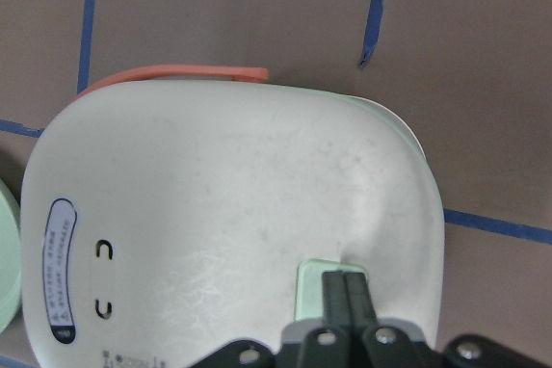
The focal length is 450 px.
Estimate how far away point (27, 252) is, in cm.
19.7
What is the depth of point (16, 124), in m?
0.416
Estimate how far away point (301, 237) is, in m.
0.164
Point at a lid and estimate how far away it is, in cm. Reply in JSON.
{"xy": [10, 209], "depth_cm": 39.9}
